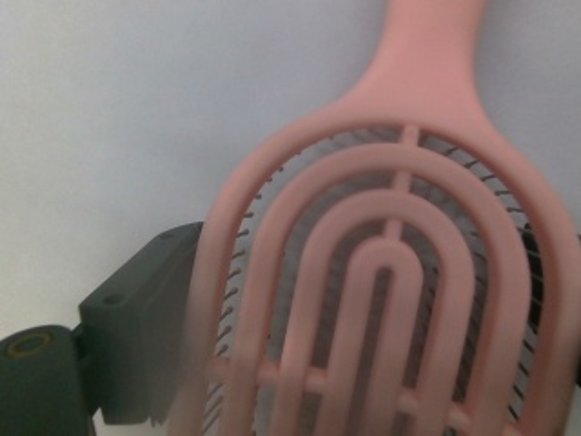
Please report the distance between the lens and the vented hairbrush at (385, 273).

roughly 7.1 cm

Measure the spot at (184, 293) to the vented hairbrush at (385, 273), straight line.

roughly 3.9 cm

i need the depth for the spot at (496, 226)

roughly 6.6 cm

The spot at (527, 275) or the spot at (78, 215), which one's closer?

the spot at (527, 275)

